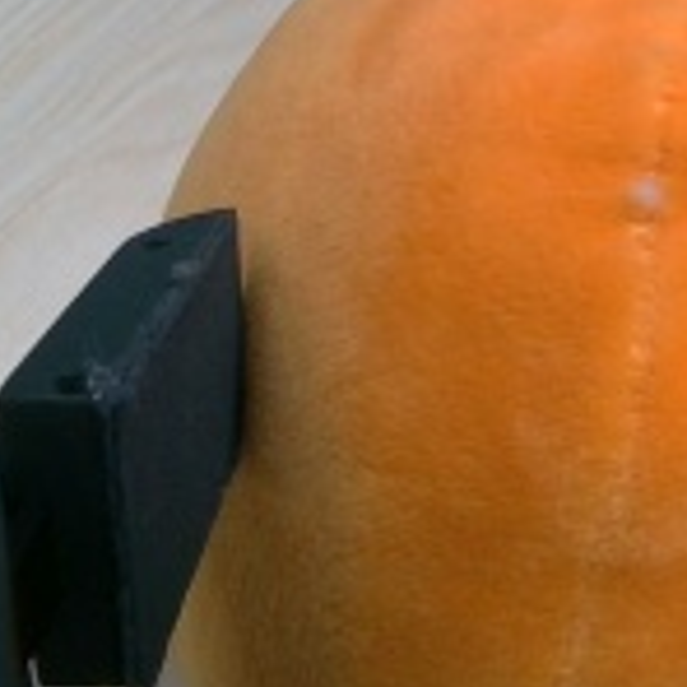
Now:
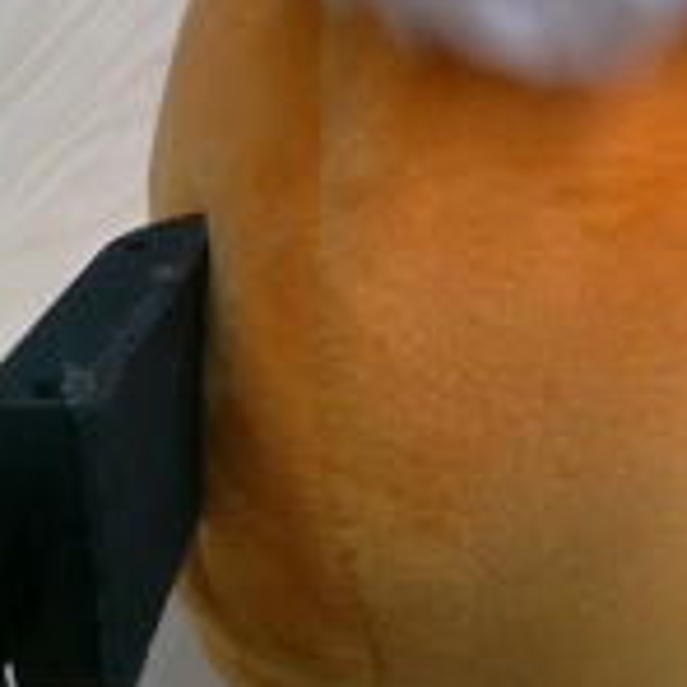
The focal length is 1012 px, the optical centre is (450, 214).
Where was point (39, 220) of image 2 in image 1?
[120, 134]
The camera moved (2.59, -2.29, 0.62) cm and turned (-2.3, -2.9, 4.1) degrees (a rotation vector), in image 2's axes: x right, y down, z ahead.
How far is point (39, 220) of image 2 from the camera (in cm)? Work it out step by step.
Match in image 1: (120, 134)
Lens distortion: small
With the camera's turn undone = (120, 134) rotated by (2.3, 2.9, -4.1) degrees = (168, 116)
Shift in x = 168 − 39 = 129 px
Pixels from centre = 168 − 450 = -282 px
Depth = (focal length × move right − pixels from centre × move ahead) / shift = (1012 × 2.59 − (-282) × 0.62) / 129 = (2621.08 − (-174.84)) / 129 = 2795.92 / 129 = 21.7 cm
